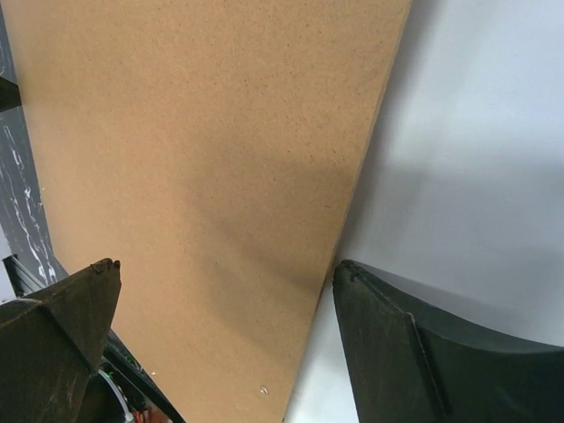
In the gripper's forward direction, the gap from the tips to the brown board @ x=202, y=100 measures 6.4 centimetres.
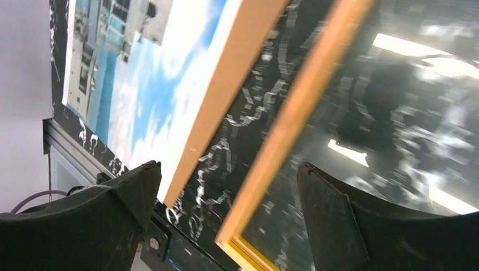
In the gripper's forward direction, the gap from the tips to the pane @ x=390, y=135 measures 4.6 centimetres.
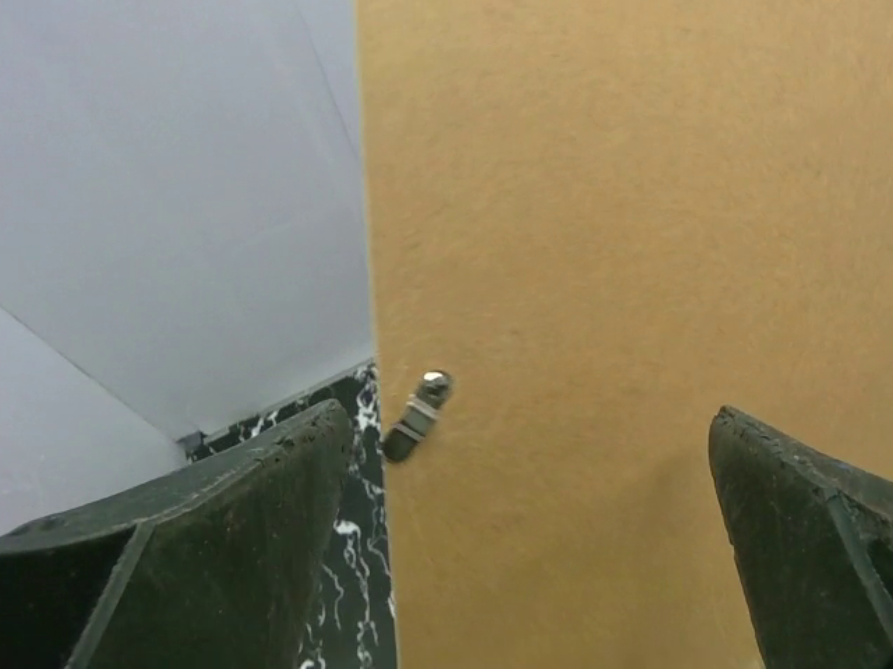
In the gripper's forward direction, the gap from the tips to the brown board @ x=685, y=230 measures 5.2 centimetres.
